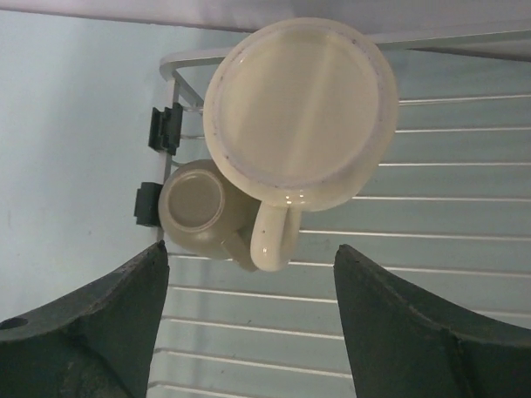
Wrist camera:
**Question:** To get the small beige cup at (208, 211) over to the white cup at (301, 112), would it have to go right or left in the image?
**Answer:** right

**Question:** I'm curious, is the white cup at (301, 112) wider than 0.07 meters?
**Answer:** yes

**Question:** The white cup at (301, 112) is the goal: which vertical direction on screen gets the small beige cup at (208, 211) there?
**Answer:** up

